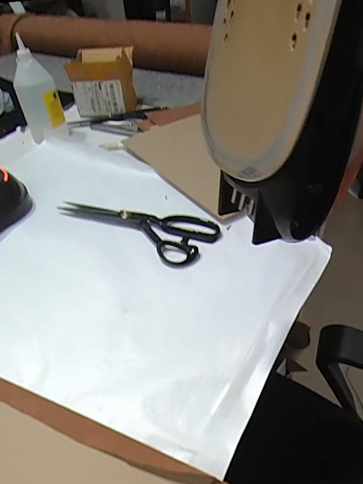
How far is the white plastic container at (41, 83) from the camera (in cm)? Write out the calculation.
Opposite edges: (17, 33), (50, 135)
Physical span ≈ 22.0 cm
Apparent span = √((50 - 17)² + (135 - 33)²) = 107 px
Focal length ≈ 360 px
Depth = focal length × physical span / apparent span = 360 × 22.0 / 107 = 74.0 cm
